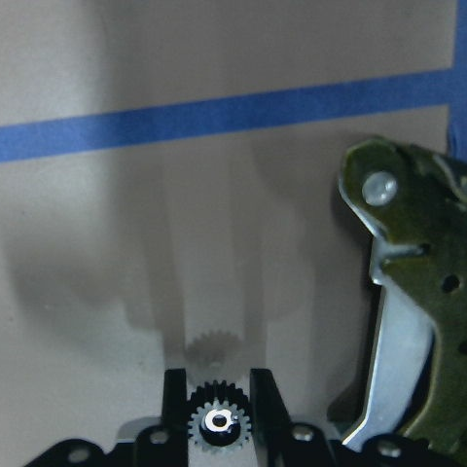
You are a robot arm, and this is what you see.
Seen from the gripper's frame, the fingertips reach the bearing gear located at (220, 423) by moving 0.0 centimetres right, 0.3 centimetres down and 1.3 centimetres back.
